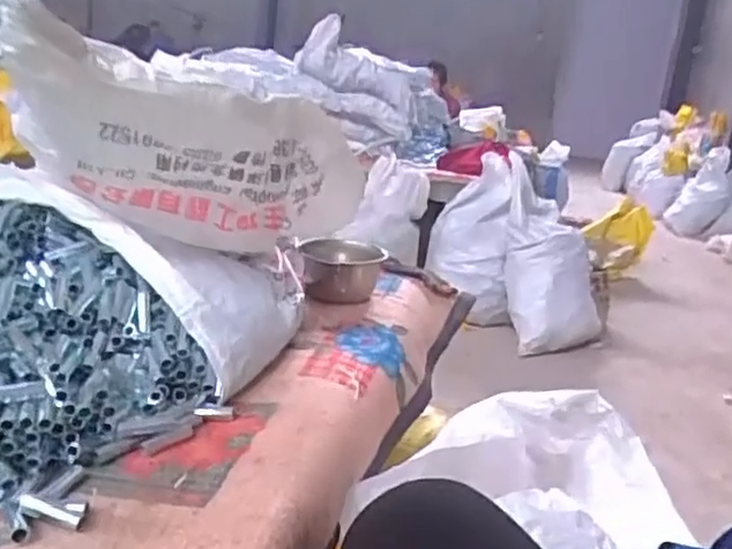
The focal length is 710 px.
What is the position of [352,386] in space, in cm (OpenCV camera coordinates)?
(-1.3, 11.1, 70.1)

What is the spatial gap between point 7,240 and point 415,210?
1.897 meters

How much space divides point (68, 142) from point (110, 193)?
0.091m

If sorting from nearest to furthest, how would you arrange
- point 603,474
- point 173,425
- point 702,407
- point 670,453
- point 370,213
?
point 173,425, point 603,474, point 670,453, point 702,407, point 370,213

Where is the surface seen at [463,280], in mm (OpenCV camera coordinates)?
(331, 22, 2424)

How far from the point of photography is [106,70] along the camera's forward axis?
22.10 inches

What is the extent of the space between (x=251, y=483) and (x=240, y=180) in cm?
30.9

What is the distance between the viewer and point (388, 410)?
0.758m

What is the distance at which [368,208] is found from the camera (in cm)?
239.1

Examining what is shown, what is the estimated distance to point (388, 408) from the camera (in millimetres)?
759

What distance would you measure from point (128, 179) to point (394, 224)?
185.9 centimetres

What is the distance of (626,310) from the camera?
8.906 ft

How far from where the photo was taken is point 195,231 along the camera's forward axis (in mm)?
732

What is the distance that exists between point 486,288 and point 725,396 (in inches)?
31.51

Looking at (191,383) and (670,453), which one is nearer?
(191,383)

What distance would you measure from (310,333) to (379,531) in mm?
349

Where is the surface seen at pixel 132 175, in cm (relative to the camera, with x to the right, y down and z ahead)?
(-21.0, -8.8, 64.0)

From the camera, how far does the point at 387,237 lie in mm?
2473

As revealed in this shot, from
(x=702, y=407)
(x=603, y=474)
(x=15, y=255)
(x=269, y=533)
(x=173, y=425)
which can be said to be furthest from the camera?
(x=702, y=407)

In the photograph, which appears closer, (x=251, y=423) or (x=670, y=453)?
(x=251, y=423)

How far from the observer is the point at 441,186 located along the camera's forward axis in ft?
8.379

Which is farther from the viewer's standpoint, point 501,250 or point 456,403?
point 501,250

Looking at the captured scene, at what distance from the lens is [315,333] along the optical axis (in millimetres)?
830
